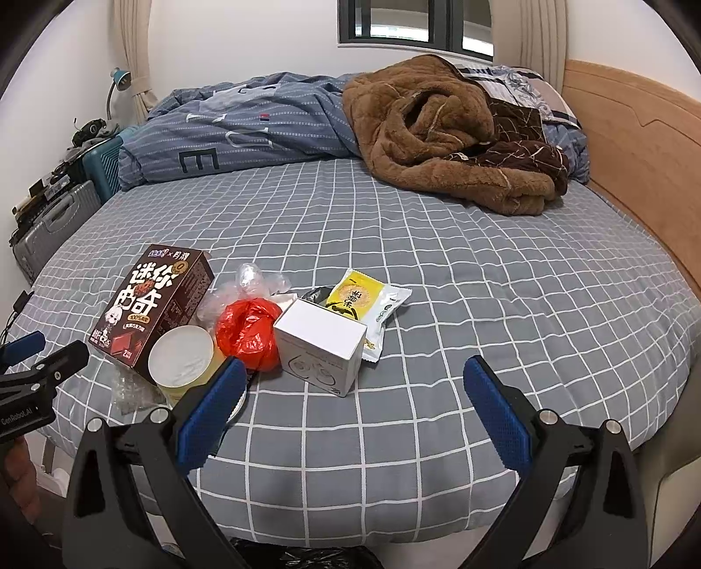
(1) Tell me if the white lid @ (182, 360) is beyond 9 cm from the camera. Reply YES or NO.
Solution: YES
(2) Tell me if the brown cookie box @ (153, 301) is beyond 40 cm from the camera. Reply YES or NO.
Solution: NO
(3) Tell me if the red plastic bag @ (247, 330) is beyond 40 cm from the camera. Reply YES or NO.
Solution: NO
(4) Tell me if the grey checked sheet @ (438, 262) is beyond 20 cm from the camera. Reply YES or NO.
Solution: YES
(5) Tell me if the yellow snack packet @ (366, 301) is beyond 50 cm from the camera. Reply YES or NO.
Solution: NO
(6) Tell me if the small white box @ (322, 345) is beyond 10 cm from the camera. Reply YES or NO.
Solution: YES
